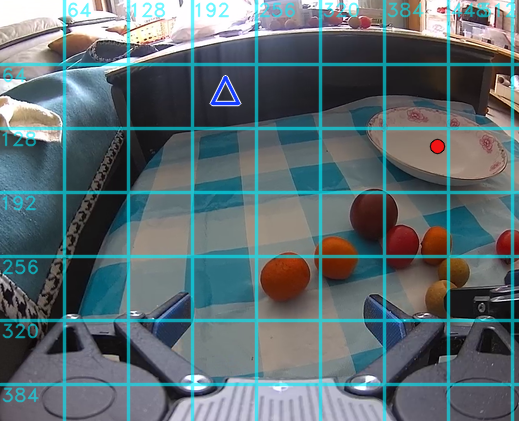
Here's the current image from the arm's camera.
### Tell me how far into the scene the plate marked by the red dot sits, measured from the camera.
Approx. 32.7 cm.

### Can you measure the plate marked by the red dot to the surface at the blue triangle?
Approx. 30.6 cm.

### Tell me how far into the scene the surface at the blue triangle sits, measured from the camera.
Approx. 39.8 cm.

